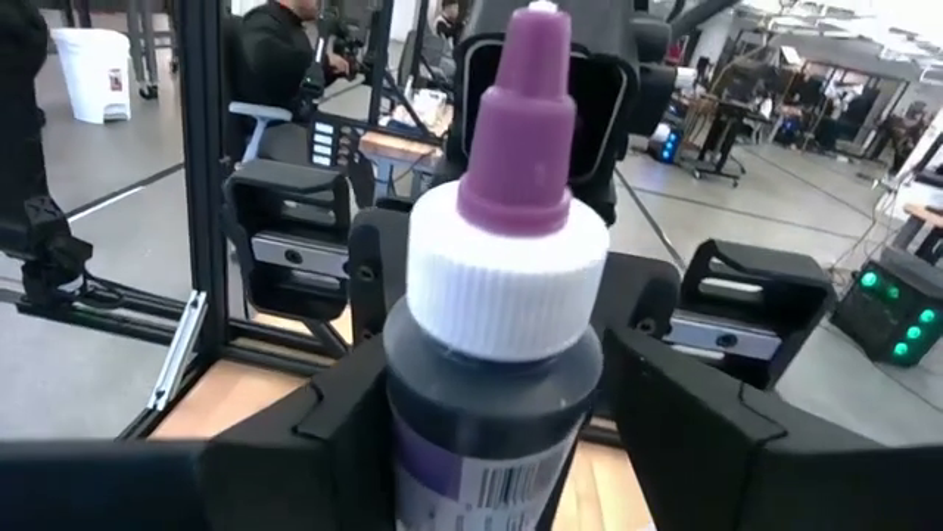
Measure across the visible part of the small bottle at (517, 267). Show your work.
Physical size ≈ 2.8 cm
Opposite edges: (408, 262), (602, 271)
Apparent size = √((602 - 408)² + (271 - 262)²) = 194 px
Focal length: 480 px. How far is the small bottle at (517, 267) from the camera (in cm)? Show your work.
Distance = focal length × physical size / apparent size = 480 × 2.8 / 194 = 6.9 cm
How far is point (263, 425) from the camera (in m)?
0.061
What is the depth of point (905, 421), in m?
2.434
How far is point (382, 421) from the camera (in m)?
0.078
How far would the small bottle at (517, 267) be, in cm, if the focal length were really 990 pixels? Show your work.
Distance = focal length × physical size / apparent size = 990 × 2.8 / 194 = 14.3 cm
